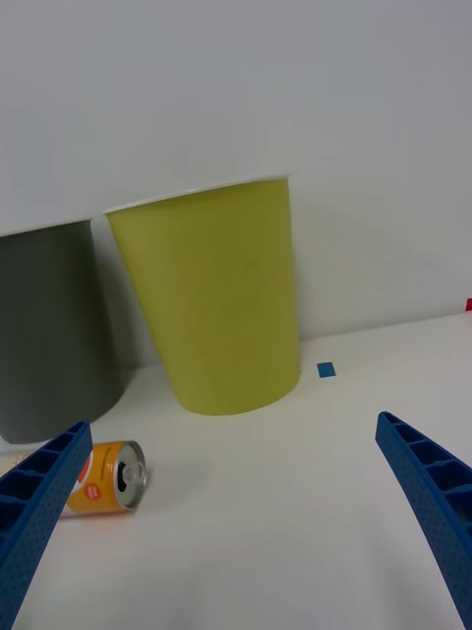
Question: How far is the can at (103, 478) from where the picture was taken?
Answer: Approximately 28.5 centimetres.

Question: Measure the straight-line distance from the can at (103, 478) to the spot at (147, 368).
Answer: Approximately 30.5 centimetres.

Question: i need the depth for the spot at (184, 450)
Answer: Approximately 36.9 centimetres.

Question: How much more distant from the viewpoint is the spot at (392, 61) than the spot at (221, 457)?
Answer: Approximately 10.0 centimetres.

